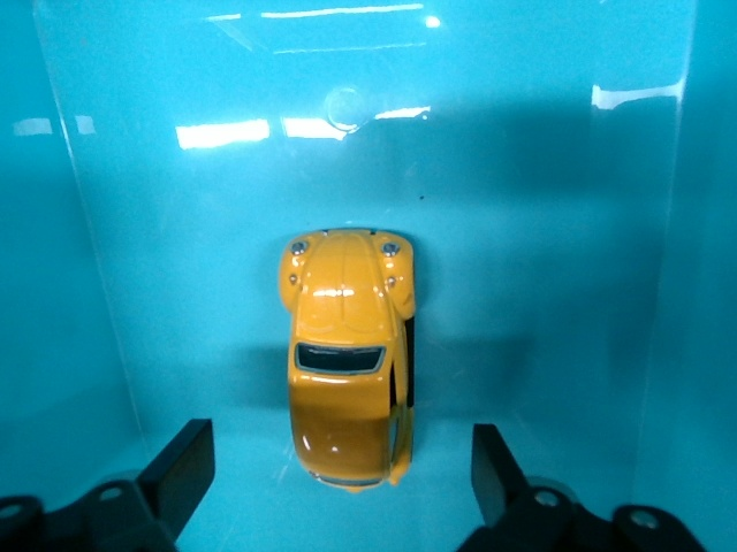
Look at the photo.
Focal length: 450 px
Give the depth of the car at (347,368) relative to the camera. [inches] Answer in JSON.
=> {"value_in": 5.8}
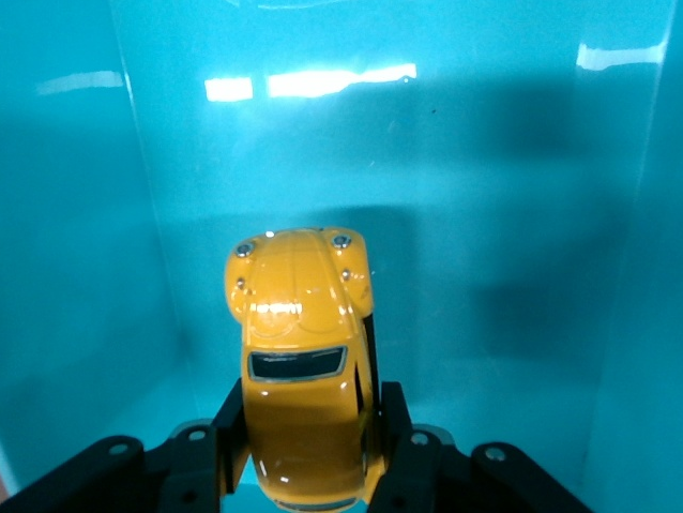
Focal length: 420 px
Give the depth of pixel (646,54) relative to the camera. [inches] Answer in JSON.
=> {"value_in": 6.0}
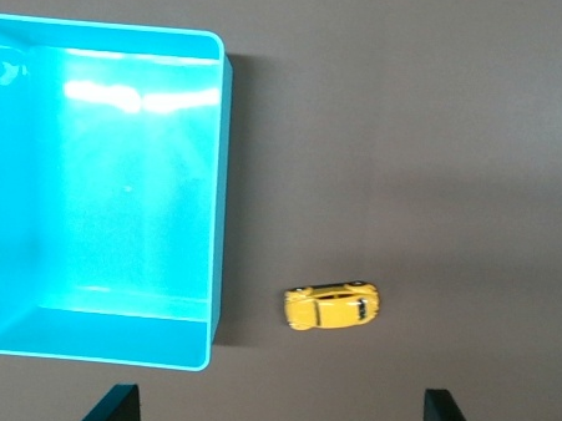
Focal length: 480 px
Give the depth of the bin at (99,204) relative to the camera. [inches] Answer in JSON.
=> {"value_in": 22.3}
